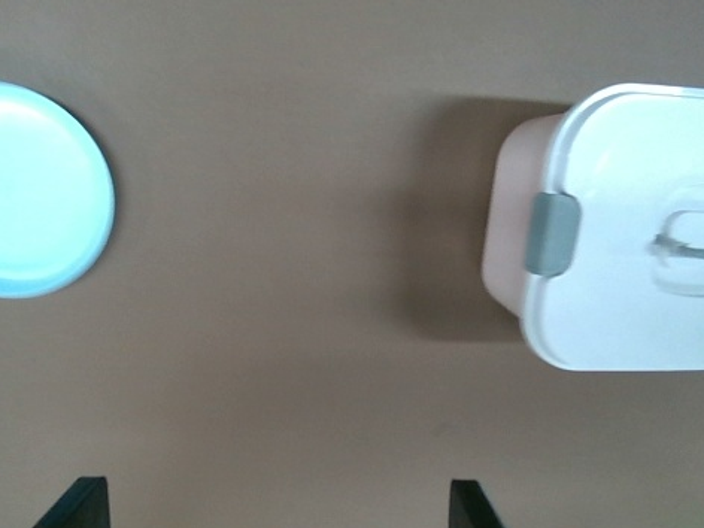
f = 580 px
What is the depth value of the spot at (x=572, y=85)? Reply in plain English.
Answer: Close to 61.0 centimeters.
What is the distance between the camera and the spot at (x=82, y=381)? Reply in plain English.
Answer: The camera is 55.4 centimeters from the spot at (x=82, y=381).
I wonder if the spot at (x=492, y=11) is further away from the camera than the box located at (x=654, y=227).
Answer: yes
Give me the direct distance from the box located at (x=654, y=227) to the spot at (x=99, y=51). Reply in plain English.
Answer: I'd say 49.2 centimeters.
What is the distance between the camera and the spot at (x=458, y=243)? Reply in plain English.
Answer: Its depth is about 61.9 centimeters.
